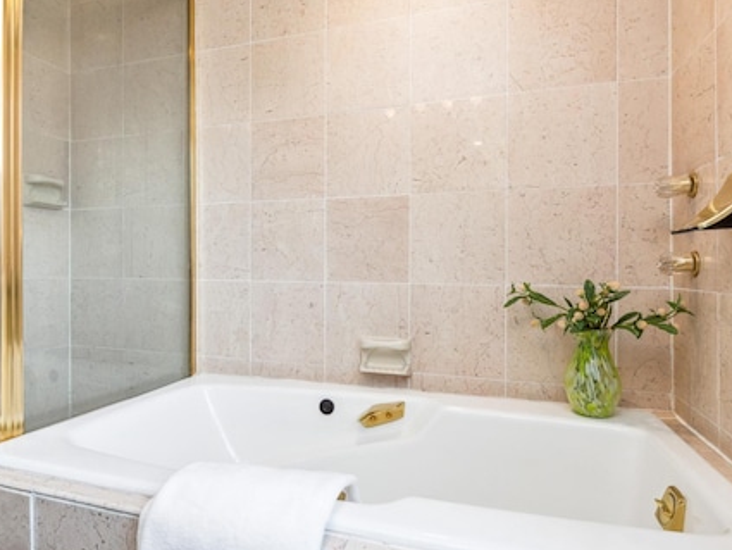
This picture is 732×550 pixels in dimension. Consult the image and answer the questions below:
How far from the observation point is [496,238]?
1.54m

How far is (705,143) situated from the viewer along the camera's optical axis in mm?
1232

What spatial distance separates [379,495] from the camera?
1411 mm

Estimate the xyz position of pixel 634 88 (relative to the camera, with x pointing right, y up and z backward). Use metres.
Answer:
(0.74, 0.52, -1.47)

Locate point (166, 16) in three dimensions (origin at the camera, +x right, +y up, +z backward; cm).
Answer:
(-72, 93, -167)

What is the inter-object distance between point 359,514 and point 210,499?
229mm

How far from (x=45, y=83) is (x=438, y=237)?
1.19 metres

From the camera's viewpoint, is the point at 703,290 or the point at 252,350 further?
the point at 252,350

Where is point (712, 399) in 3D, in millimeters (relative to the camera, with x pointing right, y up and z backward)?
(771, -281, -1210)

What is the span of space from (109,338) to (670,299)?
5.32 feet

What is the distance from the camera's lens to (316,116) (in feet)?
5.48

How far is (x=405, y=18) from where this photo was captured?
160 centimetres

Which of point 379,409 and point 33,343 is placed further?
point 379,409

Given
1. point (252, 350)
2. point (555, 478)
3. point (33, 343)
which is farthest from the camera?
point (252, 350)

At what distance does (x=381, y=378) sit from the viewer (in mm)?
1647

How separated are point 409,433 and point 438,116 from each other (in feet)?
3.21

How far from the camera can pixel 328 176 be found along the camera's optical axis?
5.46 ft

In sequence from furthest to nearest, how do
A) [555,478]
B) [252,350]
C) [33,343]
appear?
[252,350]
[555,478]
[33,343]

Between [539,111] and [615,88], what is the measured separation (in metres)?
0.20

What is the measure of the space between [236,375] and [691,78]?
160 cm

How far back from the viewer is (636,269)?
148cm

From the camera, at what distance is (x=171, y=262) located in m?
1.69
